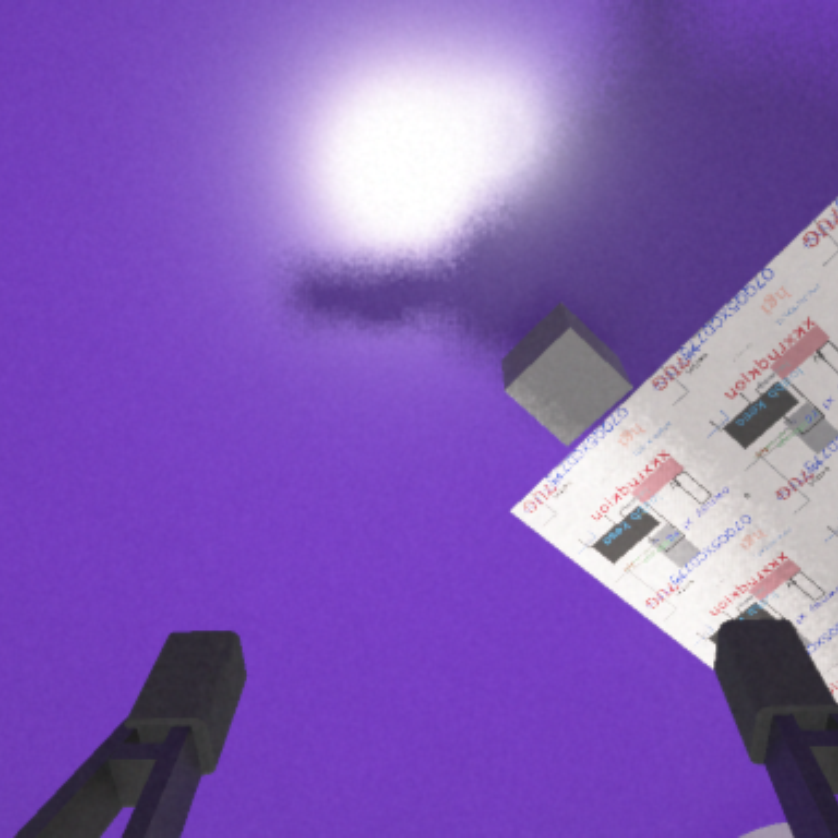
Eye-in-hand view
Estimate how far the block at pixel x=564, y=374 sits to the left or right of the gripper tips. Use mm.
26mm to the right.
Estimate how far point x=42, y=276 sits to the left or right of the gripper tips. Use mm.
132mm to the left.
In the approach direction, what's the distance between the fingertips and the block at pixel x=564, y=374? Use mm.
Approx. 119mm.
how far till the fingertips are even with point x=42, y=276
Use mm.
Approx. 147mm.
